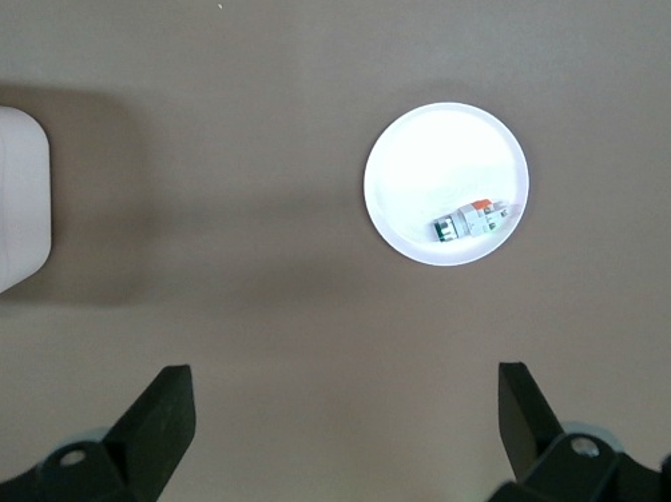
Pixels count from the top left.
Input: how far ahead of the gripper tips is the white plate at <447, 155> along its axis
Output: 0.432 meters in the pointing direction.
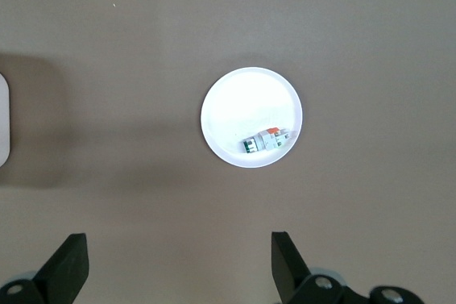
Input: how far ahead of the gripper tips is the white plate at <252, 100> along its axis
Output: 0.421 meters in the pointing direction.
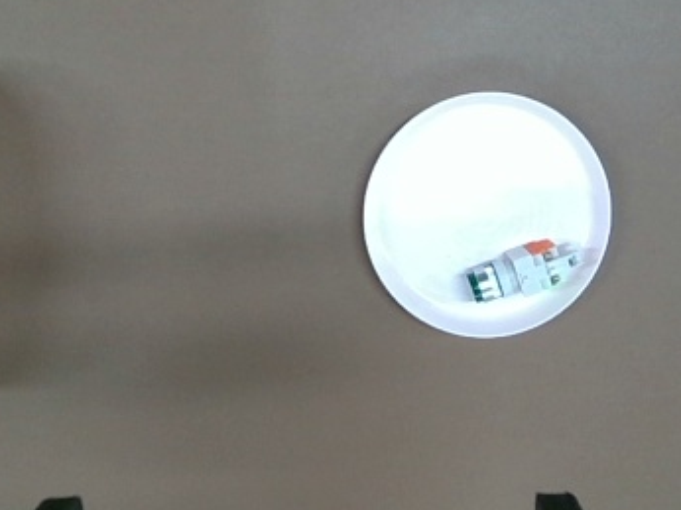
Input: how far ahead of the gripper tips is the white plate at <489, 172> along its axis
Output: 0.421 meters in the pointing direction.
